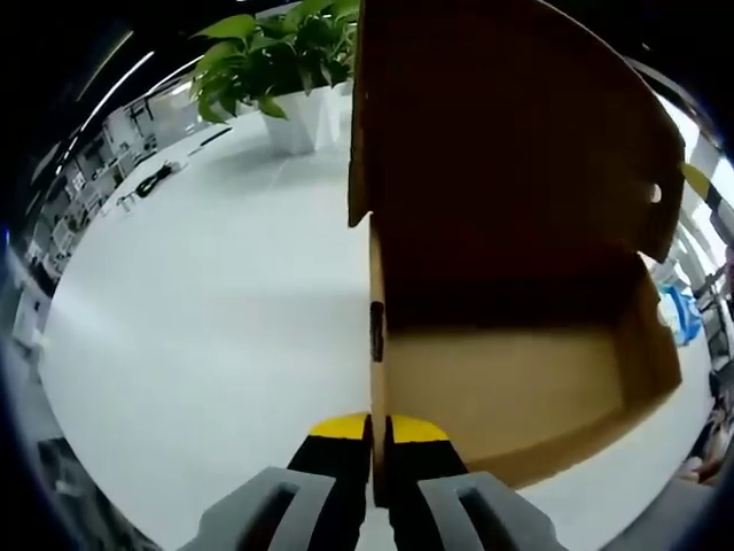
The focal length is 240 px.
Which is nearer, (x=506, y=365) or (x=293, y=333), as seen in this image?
(x=506, y=365)

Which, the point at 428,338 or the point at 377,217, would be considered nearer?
the point at 377,217

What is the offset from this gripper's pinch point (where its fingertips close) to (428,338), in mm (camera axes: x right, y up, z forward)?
(40, 20, 55)

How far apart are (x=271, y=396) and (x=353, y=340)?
0.085 metres

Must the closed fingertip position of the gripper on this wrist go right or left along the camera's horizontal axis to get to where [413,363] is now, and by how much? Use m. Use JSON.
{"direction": "right", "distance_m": 0.028}

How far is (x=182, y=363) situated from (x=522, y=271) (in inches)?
13.38

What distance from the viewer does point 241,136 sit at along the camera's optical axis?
1.570ft

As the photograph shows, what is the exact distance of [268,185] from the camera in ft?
1.056

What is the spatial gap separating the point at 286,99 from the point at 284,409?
41.3 cm

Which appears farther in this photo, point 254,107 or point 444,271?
point 254,107

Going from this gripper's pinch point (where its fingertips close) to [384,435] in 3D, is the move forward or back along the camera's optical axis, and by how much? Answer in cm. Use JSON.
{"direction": "back", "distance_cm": 3.7}

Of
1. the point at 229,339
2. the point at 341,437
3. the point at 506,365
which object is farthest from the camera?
the point at 229,339

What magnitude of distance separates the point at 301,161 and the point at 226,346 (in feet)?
1.081

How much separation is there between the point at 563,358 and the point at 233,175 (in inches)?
22.07

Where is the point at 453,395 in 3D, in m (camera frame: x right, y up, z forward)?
(0.054, -0.071, 0.159)

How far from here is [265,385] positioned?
0.177 m

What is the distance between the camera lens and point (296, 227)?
26.8 cm

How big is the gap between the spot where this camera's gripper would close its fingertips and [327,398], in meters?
0.068

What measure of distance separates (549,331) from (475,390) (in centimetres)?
9.3

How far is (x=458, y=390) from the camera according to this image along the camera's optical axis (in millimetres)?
161

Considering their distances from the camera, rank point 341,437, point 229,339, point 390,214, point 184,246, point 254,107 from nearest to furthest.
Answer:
point 341,437 → point 390,214 → point 229,339 → point 184,246 → point 254,107

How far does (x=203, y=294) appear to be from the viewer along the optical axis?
0.221 m

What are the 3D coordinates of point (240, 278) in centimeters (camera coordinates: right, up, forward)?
(-15.1, 2.1, 23.1)

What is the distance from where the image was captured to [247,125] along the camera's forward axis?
533mm

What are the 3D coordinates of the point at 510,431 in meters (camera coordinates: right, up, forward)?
(0.099, -0.101, 0.142)

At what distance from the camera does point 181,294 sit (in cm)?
22.1

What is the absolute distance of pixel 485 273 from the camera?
188mm
